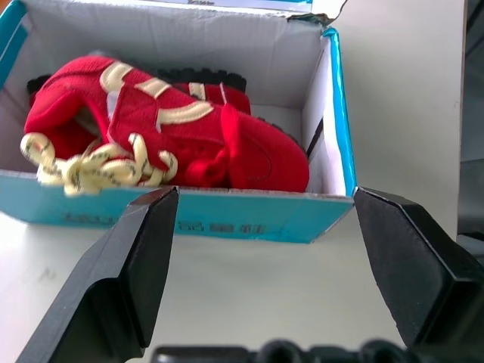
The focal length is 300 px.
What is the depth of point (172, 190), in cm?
10.2
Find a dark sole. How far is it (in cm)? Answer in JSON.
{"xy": [174, 76], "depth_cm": 22.3}
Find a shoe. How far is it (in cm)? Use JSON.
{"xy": [163, 136], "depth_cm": 16.0}
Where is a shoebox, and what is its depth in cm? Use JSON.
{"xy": [288, 58], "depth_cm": 21.1}
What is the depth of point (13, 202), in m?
0.171
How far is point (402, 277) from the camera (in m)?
0.075
